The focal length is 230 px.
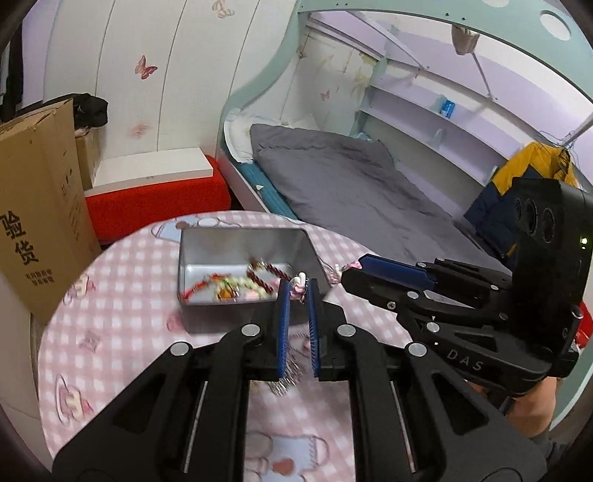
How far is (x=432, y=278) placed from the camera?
14.2 cm

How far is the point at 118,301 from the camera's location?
0.193 metres

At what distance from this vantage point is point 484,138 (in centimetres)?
97.7

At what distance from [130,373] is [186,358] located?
171 mm

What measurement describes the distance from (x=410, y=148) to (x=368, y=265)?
1.678 metres

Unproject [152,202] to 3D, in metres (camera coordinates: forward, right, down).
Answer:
(0.918, -0.673, -0.171)

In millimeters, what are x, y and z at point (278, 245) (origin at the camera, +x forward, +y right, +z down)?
(281, -22, 6)

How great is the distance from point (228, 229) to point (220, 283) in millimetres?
63

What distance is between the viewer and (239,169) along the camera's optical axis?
3.587 feet

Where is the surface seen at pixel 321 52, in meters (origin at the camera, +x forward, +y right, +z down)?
(1.136, 0.161, -1.225)

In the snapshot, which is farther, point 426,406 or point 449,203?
point 449,203

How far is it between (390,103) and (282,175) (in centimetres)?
119.9

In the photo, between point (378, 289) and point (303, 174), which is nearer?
point (378, 289)

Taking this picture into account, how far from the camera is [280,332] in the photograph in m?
0.081

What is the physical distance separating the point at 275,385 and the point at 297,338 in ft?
0.200

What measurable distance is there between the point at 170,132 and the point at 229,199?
0.528 m

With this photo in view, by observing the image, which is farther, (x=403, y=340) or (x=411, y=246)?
(x=411, y=246)

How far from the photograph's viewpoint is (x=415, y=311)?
10.6 centimetres

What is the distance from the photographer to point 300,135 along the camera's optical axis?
3.963ft

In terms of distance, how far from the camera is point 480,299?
0.124 meters

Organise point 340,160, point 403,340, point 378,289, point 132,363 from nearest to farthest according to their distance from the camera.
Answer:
point 378,289, point 132,363, point 403,340, point 340,160

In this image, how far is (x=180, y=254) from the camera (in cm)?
19.5

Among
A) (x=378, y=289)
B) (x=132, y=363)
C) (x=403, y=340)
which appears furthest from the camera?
(x=403, y=340)
